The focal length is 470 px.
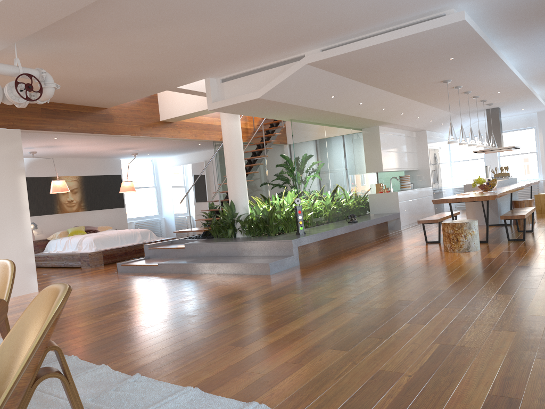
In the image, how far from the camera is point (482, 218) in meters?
9.36

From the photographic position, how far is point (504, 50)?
666 cm

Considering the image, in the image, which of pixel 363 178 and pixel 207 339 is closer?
pixel 207 339

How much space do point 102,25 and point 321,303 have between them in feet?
10.5

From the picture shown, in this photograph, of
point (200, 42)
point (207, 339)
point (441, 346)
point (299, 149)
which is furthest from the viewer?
point (299, 149)

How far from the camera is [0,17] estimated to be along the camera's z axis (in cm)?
373

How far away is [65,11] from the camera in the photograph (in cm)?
373

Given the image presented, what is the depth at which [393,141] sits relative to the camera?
10841 mm

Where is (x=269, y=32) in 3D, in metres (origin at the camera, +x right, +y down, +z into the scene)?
(-0.04, -1.79, 4.93)

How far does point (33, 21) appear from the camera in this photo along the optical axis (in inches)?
152

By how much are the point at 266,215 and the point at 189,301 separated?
308 cm

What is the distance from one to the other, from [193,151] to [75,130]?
5.15 meters

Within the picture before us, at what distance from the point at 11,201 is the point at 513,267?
6.28 m

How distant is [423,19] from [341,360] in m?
3.77

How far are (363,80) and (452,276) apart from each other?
3247 millimetres

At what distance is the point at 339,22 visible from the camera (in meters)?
4.83

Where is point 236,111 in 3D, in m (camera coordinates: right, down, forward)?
(-0.52, -1.34, 6.78)

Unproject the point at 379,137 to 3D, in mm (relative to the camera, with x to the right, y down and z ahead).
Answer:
(2318, -1444, 10203)

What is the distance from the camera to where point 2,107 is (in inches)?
251

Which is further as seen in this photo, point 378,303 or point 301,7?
point 301,7

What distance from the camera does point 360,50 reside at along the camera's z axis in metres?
5.30

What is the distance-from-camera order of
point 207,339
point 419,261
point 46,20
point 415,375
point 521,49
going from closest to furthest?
1. point 415,375
2. point 207,339
3. point 46,20
4. point 419,261
5. point 521,49

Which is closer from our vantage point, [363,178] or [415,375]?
[415,375]
